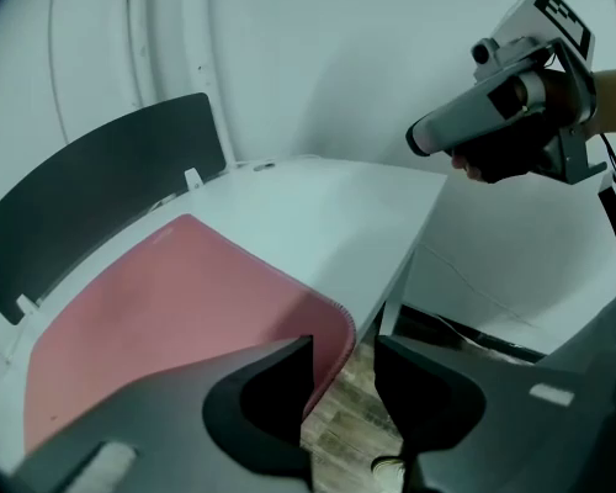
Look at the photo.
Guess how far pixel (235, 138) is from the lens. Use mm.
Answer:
666 mm, roughly.
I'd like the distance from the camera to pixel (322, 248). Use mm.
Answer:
Its depth is about 201 mm.
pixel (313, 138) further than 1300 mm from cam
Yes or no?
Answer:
No
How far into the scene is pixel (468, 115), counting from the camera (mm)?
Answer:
Approximately 75 mm.
